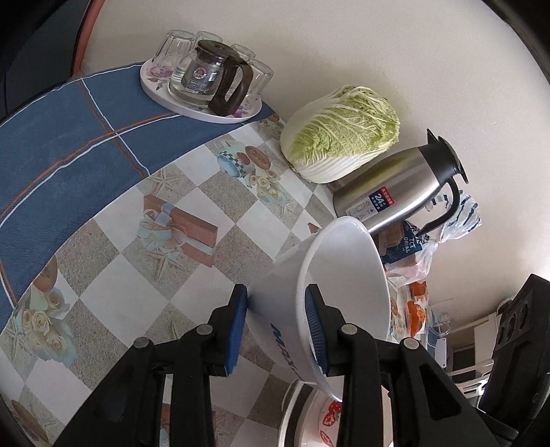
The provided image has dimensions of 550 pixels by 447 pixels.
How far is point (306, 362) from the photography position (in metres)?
0.081

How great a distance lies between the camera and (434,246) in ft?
1.197

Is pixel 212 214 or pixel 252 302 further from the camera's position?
pixel 212 214

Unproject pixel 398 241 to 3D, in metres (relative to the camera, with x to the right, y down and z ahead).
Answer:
(0.272, 0.012, 0.405)

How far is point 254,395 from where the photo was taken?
177mm

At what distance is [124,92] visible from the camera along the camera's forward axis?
0.219 meters

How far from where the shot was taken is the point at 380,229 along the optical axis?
0.392m

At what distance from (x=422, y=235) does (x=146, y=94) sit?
0.607 m

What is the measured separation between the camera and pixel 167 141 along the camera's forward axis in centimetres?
24.0

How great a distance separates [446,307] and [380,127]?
605mm

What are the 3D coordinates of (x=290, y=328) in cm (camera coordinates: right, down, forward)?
(0.7, 3.9, 8.4)

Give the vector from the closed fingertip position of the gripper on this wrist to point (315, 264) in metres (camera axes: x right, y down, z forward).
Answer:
(0.034, -0.011, 0.040)

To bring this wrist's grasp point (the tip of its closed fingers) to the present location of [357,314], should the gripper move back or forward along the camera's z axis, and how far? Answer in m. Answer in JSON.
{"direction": "forward", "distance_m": 0.030}

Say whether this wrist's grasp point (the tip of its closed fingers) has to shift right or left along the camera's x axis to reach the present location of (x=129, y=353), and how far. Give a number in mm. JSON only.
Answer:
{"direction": "left", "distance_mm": 56}

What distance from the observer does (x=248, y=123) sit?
1.193ft

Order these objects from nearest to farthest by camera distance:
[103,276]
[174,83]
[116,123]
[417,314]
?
[103,276], [116,123], [174,83], [417,314]

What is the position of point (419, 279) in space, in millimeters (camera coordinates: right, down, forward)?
(344, 101, 405)

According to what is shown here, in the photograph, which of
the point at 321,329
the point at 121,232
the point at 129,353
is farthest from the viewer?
the point at 121,232

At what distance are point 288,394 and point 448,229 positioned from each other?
423 millimetres

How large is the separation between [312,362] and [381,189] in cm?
34.5

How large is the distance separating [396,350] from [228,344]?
0.227 feet

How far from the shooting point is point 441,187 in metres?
0.299

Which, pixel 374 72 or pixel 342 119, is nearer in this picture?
pixel 342 119

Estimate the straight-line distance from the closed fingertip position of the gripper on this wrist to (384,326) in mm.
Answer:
98

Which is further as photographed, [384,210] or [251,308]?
[384,210]

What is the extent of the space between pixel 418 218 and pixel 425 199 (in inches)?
3.51

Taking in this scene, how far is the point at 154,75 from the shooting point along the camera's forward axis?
0.271 metres
